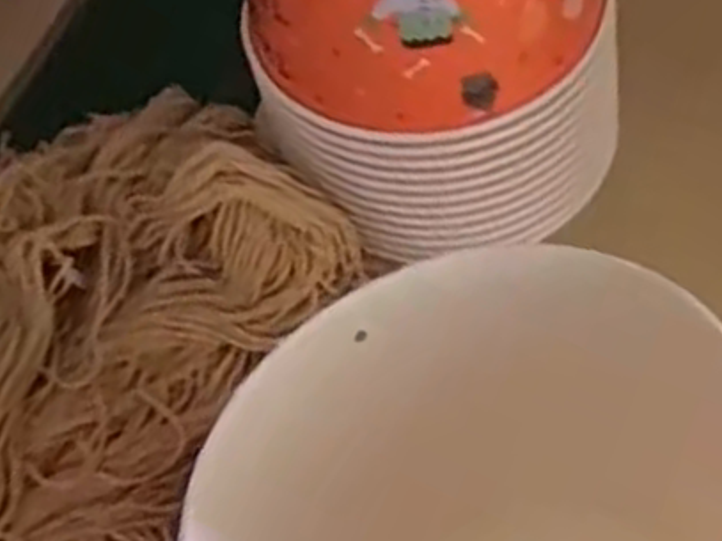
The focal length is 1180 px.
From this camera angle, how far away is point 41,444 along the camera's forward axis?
19.15 inches

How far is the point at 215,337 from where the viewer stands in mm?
491

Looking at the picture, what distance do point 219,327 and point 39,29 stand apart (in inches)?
10.96

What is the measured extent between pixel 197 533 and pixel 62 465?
0.517 feet

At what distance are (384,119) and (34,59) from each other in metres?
0.280

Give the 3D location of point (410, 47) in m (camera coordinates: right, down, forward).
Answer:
(0.018, -0.083, 0.434)

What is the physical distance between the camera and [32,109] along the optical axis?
0.703 meters

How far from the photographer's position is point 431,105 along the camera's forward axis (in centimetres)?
46.7

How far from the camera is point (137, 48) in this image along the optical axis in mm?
778

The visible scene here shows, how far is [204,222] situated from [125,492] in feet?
0.358

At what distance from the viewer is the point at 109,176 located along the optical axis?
1.747 ft

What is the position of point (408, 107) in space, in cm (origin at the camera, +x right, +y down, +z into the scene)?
(1.9, -6.6, 47.3)

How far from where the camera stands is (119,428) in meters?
0.490

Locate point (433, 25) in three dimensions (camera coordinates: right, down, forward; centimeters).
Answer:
(2.6, -8.9, 42.4)

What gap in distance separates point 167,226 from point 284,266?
50 millimetres

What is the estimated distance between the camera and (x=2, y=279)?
51.5cm

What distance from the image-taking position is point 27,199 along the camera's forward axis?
535 millimetres
